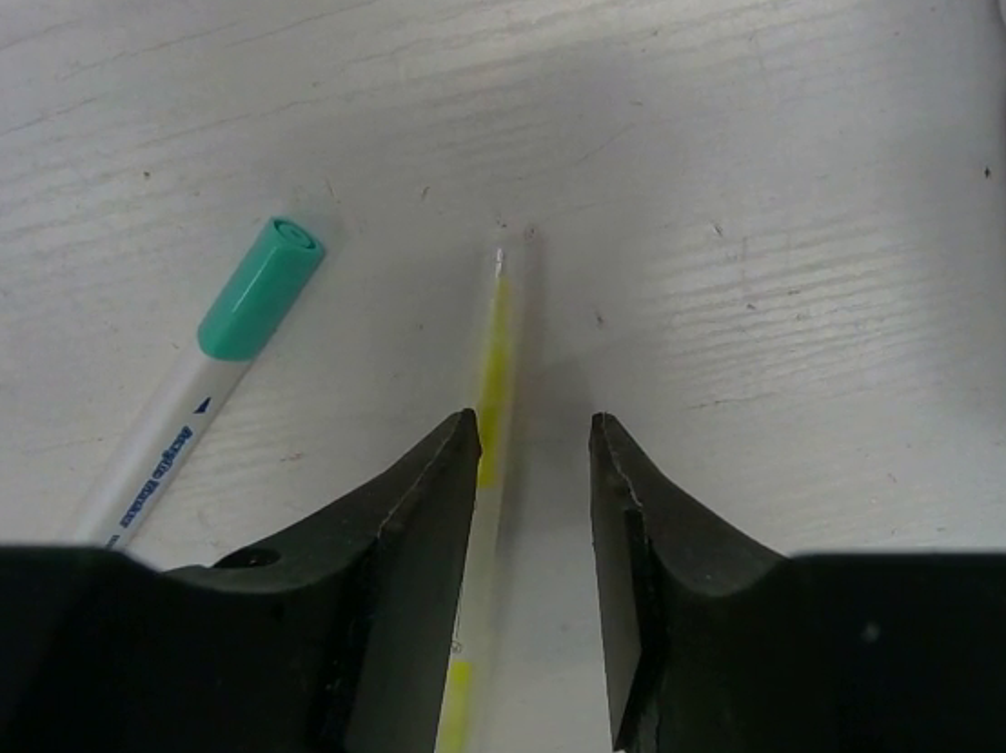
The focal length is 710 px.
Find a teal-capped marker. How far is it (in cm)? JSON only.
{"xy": [286, 253], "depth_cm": 14.1}
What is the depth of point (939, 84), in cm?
13.4
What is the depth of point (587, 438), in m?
0.160
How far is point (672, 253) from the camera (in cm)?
14.6
